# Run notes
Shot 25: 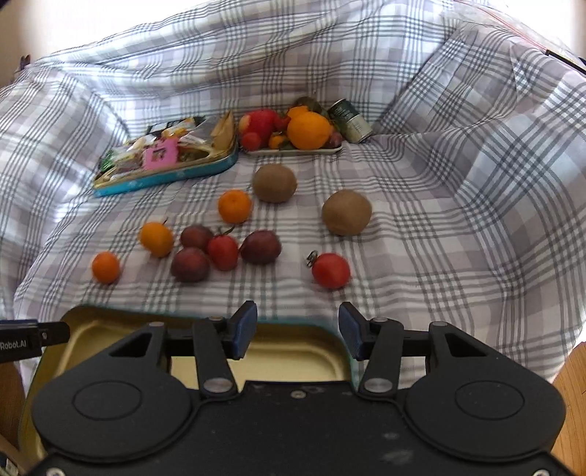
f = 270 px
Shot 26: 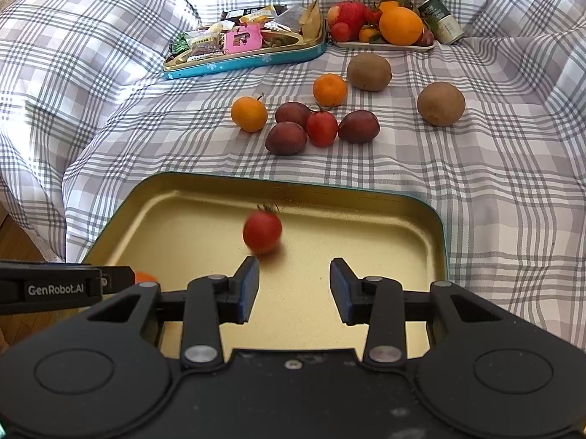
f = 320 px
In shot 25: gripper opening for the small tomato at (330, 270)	37 mm
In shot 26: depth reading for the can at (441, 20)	489 mm
